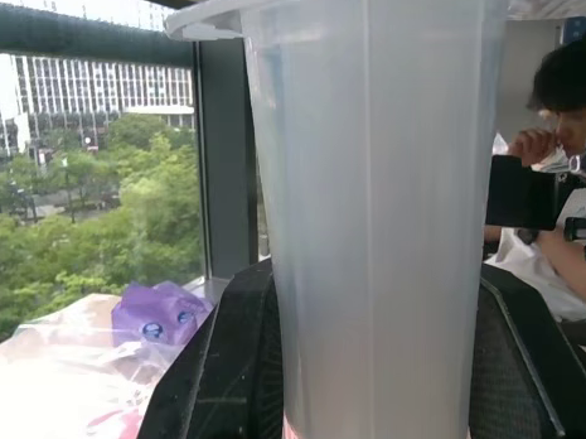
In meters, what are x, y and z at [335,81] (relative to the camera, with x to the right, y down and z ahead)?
(0.005, -0.017, 0.063)

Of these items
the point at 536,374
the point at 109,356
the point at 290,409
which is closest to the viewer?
the point at 536,374

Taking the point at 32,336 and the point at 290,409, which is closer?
the point at 290,409

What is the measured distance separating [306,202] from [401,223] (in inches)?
0.51

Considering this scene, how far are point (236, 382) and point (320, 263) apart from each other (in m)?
0.02

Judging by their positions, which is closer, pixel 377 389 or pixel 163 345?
pixel 377 389

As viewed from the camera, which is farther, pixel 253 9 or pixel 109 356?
pixel 109 356

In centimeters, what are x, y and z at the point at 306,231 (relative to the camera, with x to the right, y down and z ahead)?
(0.2, 0.2, 7.0)

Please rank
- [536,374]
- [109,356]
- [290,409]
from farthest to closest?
1. [109,356]
2. [290,409]
3. [536,374]

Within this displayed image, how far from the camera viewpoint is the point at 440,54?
62 mm

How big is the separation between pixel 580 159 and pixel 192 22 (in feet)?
0.54

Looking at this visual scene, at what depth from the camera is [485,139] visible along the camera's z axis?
67 mm

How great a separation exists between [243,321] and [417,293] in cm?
2.5

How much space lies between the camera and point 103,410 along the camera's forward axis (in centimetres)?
40.8

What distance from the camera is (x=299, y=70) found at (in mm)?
65

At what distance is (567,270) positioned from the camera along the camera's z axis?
2.856 ft

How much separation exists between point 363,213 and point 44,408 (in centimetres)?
43.4

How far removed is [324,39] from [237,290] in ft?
0.13

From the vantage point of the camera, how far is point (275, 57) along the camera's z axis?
2.63 inches

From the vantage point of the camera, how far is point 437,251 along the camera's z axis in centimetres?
6.8

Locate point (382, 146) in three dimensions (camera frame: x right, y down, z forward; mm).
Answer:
(11, -9, 64)

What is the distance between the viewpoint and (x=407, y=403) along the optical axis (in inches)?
2.94

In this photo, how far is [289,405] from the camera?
0.09m
